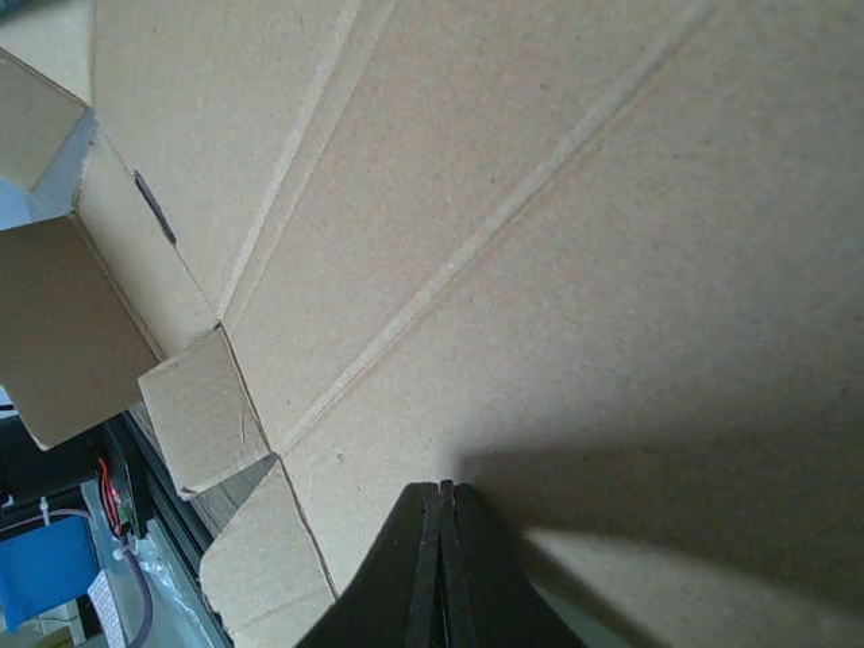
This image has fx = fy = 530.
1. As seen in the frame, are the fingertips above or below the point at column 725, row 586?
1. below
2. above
2.
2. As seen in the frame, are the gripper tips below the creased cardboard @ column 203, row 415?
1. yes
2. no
1.
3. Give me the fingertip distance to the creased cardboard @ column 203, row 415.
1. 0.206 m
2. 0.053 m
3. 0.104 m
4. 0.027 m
3.
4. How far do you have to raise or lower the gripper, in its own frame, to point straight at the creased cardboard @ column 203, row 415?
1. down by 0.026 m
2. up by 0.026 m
1.
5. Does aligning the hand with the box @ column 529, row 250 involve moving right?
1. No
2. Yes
2.
